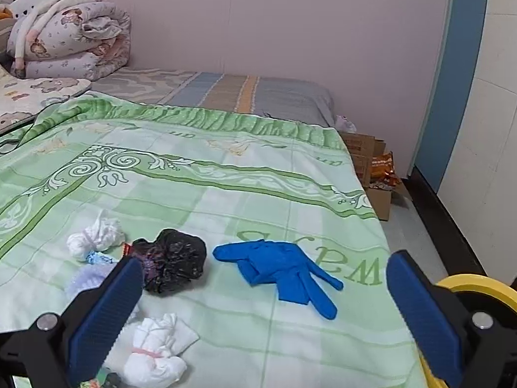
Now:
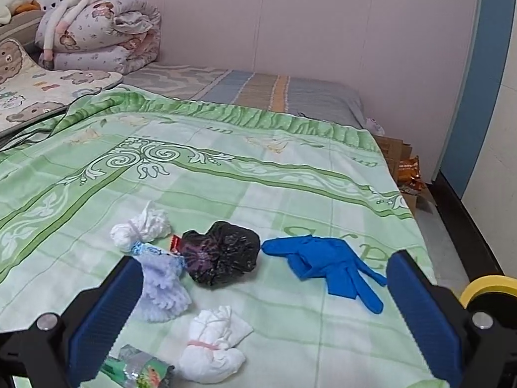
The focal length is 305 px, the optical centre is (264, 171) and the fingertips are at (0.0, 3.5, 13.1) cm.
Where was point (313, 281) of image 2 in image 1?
[263, 286]
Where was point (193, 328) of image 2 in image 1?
[136, 336]
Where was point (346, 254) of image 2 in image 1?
[297, 258]
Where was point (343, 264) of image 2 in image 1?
[294, 269]
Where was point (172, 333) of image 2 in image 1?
[121, 341]
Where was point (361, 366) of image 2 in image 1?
[310, 375]
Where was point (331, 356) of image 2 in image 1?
[279, 364]
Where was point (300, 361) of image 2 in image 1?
[245, 369]
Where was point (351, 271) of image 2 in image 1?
[303, 276]
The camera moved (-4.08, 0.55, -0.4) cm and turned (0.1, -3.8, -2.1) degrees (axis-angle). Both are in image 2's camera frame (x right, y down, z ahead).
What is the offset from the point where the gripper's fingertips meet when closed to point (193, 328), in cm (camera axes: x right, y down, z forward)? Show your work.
Same point in image 1: (136, 336)
Lens distortion: too large to triangulate
Depth ≈ 23.2 cm
Right of the camera ≈ -6.1 cm
Down from the camera ≈ 13.5 cm
From the fingertips = (right, down, depth) - fingertips = (-6.1, 13.5, 23.2) - (0.0, 3.5, 13.1) = (-6.1, 10.0, 10.1) cm
Between the fingers? no
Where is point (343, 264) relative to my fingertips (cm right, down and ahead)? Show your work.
Same point in image 1: (294, 269)
Lens distortion: too large to triangulate
Depth ≈ 34.4 cm
Right of the camera ≈ 9.4 cm
Down from the camera ≈ 11.1 cm
From the fingertips = (right, down, depth) - fingertips = (9.4, 11.1, 34.4) - (0.0, 3.5, 13.1) = (9.4, 7.6, 21.3) cm
Between the fingers? no
